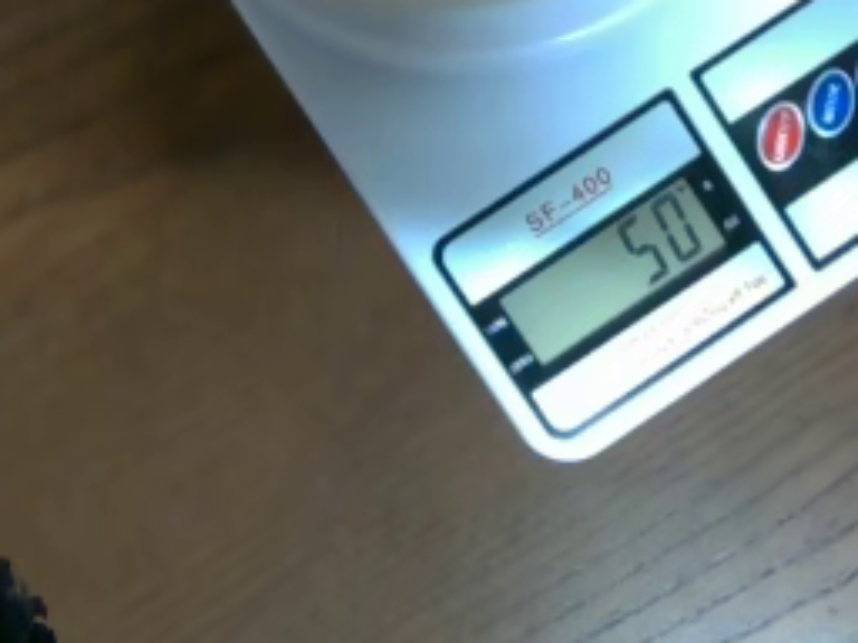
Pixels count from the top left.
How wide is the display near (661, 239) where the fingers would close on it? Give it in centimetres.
approximately 2 centimetres
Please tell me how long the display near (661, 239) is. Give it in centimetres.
approximately 5 centimetres
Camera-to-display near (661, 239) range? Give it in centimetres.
approximately 25 centimetres
